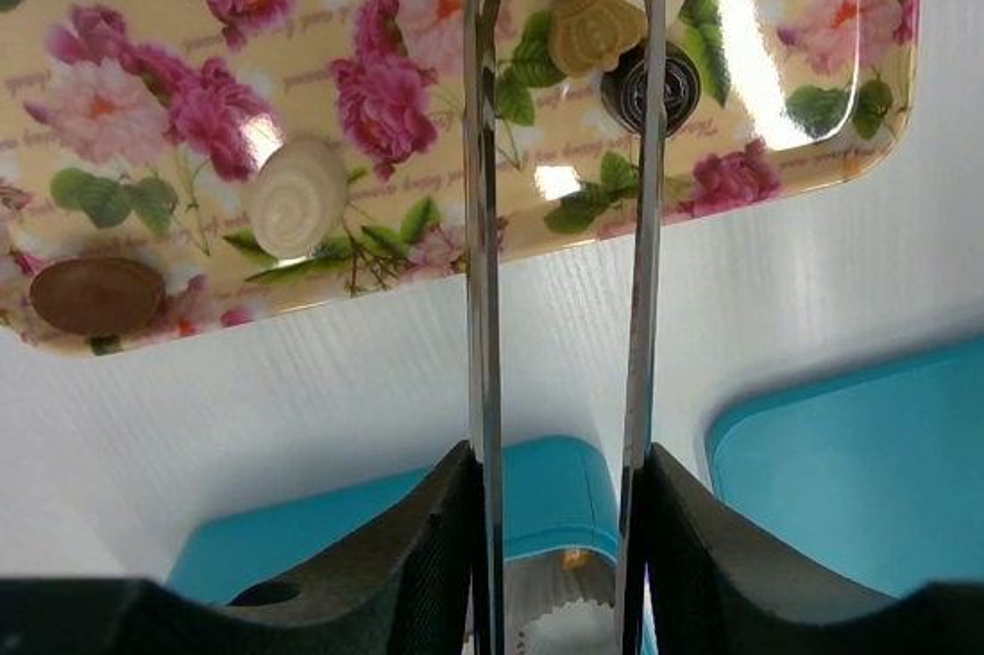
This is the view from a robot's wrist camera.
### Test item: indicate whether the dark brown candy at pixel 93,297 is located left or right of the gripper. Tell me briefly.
Hmm, left.

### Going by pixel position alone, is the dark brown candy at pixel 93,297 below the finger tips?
No.

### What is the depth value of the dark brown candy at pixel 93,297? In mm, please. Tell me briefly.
215 millimeters, roughly.

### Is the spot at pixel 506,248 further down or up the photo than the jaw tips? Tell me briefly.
In the photo, the spot at pixel 506,248 appears further up.

